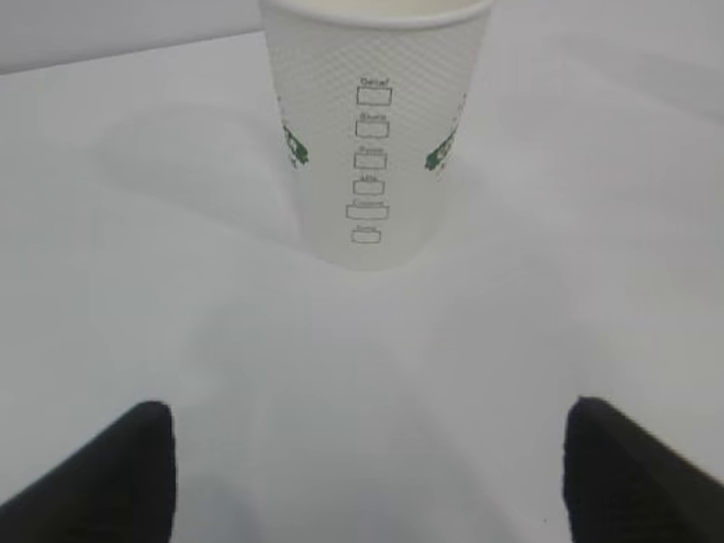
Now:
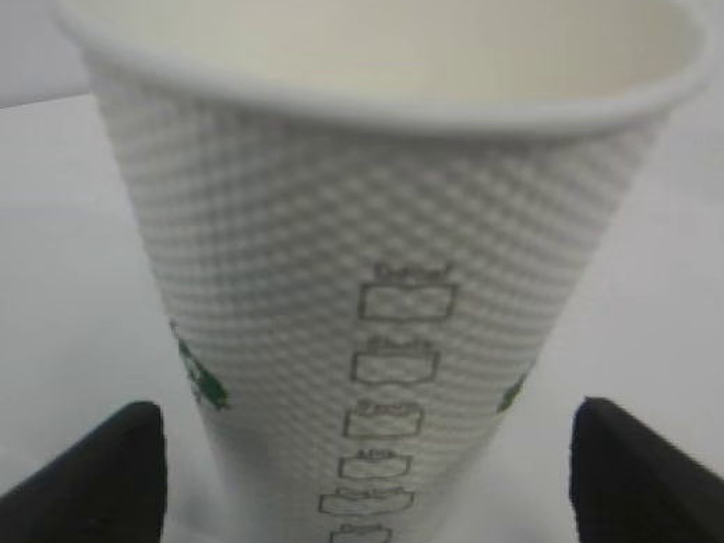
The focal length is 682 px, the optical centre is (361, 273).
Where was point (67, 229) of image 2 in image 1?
[199, 128]
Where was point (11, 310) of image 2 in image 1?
[174, 164]
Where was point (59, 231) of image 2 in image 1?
[194, 129]
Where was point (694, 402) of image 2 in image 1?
[543, 226]
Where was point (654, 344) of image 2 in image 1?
[532, 199]
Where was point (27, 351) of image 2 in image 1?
[183, 181]
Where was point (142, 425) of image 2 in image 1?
on the gripper
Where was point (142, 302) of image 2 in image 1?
[240, 165]
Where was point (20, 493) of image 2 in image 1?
on the gripper
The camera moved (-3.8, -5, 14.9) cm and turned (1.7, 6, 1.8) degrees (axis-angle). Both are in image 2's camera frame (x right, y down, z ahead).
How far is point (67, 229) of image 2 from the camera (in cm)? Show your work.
Same point in image 1: (199, 128)
Lens distortion: small
With the camera's turn undone = (199, 128) rotated by (-1.7, -6, -1.8) degrees = (118, 151)
Parallax in y = 151 − 229 = -78 px
Pixels from centre = 151 − 273 = -122 px
Depth = (focal length × move down − pixels from centre × move ahead) ÷ parallax = (682 × (-5) − (-122) × 14.9) ÷ (-78) = (-3410 − (-1817.8)) ÷ (-78) = -1592.2 ÷ (-78) = 20.4 cm
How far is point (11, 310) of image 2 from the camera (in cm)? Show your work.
Same point in image 1: (174, 164)
Lens distortion: small
With the camera's turn undone = (174, 164) rotated by (-1.7, -6, -1.8) degrees = (92, 188)
Parallax in y = 188 − 310 = -122 px
Pixels from centre = 188 − 273 = -85 px
Depth = (focal length × move down − pixels from centre × move ahead) ÷ parallax = (682 × (-5) − (-85) × 14.9) ÷ (-122) = (-3410 − (-1266.5)) ÷ (-122) = -2143.5 ÷ (-122) = 17.6 cm
